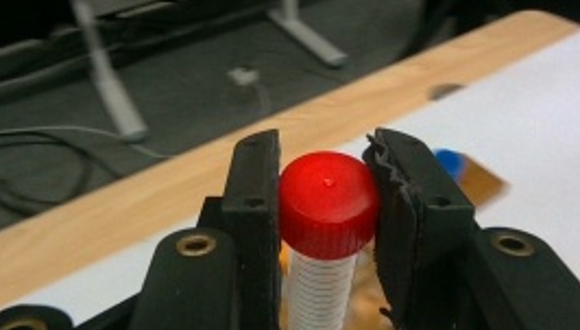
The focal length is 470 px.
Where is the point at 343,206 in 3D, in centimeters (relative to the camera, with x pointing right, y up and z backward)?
(1.0, -0.8, -8.7)

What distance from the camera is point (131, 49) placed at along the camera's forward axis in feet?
6.123

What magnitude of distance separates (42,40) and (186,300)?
222.2cm

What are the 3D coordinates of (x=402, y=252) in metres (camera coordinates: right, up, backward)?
(0.019, -0.015, -0.080)

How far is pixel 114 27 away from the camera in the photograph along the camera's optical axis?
1940 mm

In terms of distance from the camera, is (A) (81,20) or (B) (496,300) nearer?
(B) (496,300)

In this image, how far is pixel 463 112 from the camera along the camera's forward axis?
18.25 inches

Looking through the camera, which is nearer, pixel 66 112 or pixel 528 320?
pixel 528 320

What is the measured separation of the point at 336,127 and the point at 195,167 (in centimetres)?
14.7

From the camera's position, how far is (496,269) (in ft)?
0.213

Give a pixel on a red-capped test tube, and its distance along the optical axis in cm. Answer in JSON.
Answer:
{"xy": [321, 265], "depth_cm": 9.3}

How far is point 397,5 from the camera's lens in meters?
2.024

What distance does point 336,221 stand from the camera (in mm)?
85

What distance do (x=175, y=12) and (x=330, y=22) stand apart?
0.694m

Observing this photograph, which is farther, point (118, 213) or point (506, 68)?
point (506, 68)

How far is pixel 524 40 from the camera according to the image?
1.946 feet

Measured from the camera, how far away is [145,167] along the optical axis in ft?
4.449

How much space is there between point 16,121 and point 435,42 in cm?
143.4
